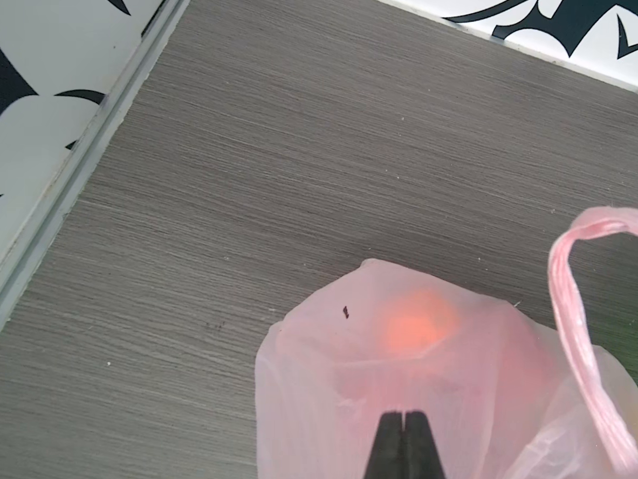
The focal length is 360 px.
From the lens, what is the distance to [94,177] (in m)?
0.39

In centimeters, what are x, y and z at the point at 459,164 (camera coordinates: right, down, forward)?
(16.4, -8.1, 39.4)

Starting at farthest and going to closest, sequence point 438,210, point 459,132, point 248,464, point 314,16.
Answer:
point 314,16 > point 459,132 > point 438,210 > point 248,464

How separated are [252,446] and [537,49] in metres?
0.58

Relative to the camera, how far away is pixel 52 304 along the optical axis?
0.36 metres

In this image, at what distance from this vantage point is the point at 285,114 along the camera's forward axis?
1.362ft

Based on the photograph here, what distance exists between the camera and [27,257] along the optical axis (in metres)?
0.40

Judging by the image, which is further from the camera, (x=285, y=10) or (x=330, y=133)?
(x=285, y=10)

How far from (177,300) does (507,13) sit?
0.52m

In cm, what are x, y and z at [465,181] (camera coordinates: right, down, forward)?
(16.9, -6.2, 38.7)

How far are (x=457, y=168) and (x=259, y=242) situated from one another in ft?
0.75

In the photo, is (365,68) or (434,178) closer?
(434,178)

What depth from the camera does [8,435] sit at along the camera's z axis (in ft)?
1.09

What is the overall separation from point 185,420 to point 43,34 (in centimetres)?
35.2

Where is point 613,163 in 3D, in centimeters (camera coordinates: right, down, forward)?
(37.5, -9.1, 39.1)

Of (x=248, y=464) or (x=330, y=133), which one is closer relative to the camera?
(x=248, y=464)

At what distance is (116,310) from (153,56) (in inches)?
10.32

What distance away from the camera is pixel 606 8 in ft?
1.27

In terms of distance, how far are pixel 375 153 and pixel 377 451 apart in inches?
13.86

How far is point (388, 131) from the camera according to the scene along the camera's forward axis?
1.337 ft

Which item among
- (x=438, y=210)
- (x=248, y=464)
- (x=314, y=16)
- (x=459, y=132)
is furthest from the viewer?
(x=314, y=16)

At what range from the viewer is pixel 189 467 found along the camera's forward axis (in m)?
0.32

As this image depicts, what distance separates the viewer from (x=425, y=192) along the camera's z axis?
38.4cm
